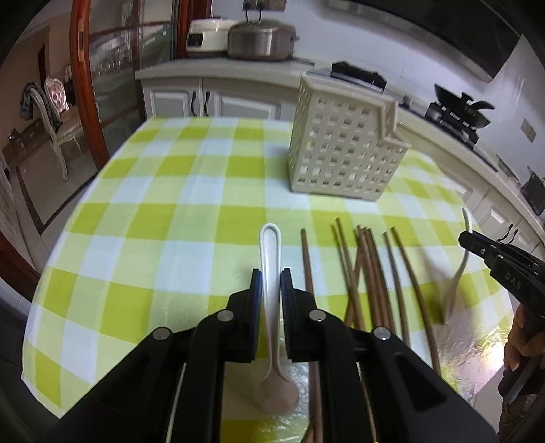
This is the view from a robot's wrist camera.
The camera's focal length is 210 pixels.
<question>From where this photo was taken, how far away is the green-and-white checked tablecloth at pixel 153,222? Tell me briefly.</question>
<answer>Maybe 8.9in.</answer>
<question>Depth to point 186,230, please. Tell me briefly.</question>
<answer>8.8in from the camera.</answer>
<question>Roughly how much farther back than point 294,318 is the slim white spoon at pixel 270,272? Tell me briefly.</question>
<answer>I'd say 2.1in.</answer>
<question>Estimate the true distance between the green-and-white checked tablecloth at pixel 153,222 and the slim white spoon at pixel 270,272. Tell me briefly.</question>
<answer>approx 6.8in</answer>
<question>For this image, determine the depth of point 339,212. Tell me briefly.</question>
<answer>The depth is 10.7in.</answer>
